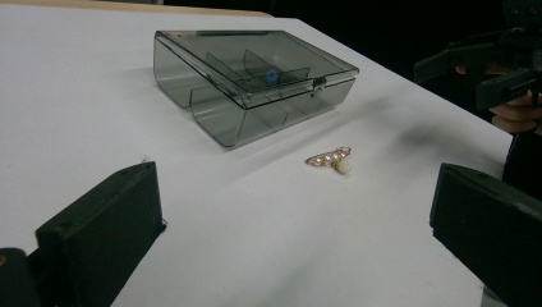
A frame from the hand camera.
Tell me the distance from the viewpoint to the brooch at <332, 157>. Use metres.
That's 0.258 m.
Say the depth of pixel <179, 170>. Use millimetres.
Roughly 198 mm from the viewpoint.
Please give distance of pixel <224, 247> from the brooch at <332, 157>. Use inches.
approx 5.4 in
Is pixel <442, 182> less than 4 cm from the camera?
No.
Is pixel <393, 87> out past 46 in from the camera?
No.
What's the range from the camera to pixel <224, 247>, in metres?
Around 0.164 m.
